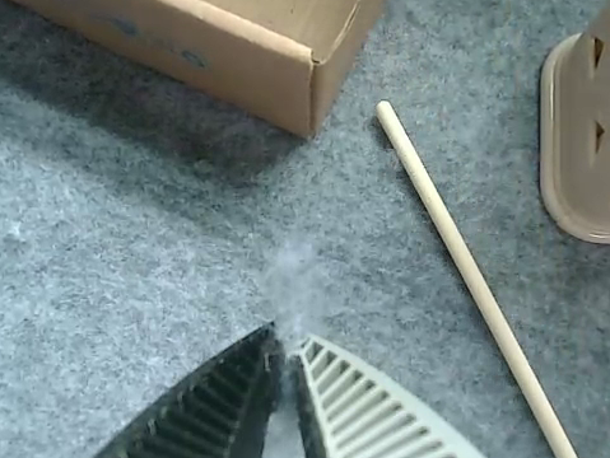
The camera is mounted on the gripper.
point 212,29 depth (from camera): 15 cm
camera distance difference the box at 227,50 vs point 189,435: 6 cm
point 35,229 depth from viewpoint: 19 cm
